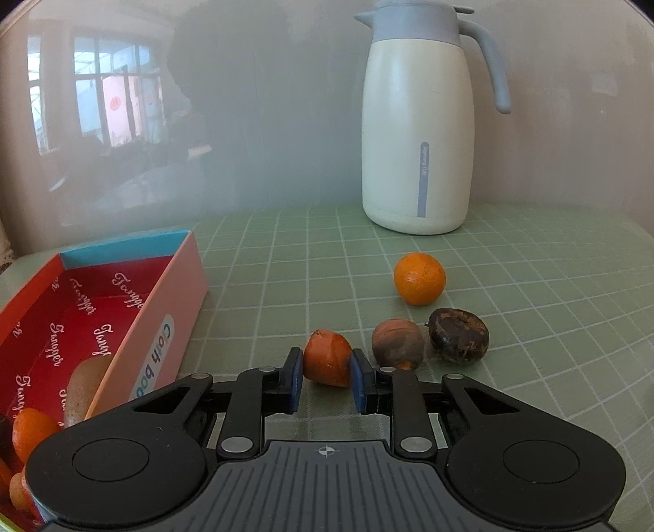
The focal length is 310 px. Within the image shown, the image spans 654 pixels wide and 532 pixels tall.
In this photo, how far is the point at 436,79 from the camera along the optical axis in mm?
224

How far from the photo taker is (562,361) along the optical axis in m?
0.15

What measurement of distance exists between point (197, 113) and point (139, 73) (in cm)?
12.0

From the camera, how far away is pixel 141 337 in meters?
0.13

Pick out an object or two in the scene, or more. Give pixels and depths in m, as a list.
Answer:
- box (163,310): 0.158 m
- orange fruit (327,361): 0.134 m

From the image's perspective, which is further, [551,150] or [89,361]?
[551,150]

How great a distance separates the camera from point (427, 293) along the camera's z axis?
0.20 meters

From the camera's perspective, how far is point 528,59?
0.28 metres

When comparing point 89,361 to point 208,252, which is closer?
point 89,361

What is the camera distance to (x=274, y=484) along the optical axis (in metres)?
0.05

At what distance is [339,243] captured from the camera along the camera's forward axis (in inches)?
11.94

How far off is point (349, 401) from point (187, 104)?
400 mm

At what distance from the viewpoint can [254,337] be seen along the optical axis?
0.652ft

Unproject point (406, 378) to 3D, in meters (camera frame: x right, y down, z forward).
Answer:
(0.027, 0.032, 0.095)

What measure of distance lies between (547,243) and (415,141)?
0.20 m

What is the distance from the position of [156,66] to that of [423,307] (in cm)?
44.1

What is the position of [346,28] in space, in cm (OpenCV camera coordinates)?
(2.6, -32.0, 28.4)

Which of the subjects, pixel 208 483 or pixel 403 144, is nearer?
pixel 208 483
